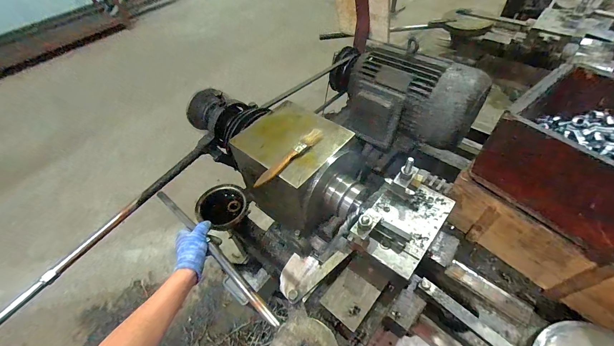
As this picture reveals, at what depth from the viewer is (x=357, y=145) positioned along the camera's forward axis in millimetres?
748

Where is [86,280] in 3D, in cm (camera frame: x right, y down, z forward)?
(-105.6, 51.6, 131.5)

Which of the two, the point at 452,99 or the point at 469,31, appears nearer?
the point at 452,99

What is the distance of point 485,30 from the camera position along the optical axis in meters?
1.111

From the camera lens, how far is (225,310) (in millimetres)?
1256

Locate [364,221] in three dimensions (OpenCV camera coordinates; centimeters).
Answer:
(8.8, 7.4, 42.1)

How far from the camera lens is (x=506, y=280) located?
589 millimetres

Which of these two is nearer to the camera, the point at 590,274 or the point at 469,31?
the point at 590,274

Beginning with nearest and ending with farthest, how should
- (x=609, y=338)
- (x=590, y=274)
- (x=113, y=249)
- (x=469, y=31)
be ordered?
(x=609, y=338) → (x=590, y=274) → (x=469, y=31) → (x=113, y=249)

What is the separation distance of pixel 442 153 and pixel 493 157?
342 millimetres

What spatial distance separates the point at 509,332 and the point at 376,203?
290mm

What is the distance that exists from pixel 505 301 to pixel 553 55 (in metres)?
0.840

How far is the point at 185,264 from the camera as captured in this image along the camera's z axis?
1.608 ft

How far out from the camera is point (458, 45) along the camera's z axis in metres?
1.238

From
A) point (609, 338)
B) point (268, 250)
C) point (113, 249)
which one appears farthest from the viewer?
point (113, 249)

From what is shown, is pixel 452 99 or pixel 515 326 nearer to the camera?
pixel 515 326

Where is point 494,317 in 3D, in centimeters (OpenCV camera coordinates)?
(31.5, 24.3, 46.1)

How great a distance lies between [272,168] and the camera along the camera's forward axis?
440 millimetres

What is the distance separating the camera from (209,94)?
2.044 ft

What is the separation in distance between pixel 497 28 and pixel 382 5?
2.015 feet

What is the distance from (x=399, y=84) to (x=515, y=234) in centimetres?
40.0

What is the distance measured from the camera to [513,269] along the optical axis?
23.58 inches

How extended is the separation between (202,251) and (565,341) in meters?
0.593
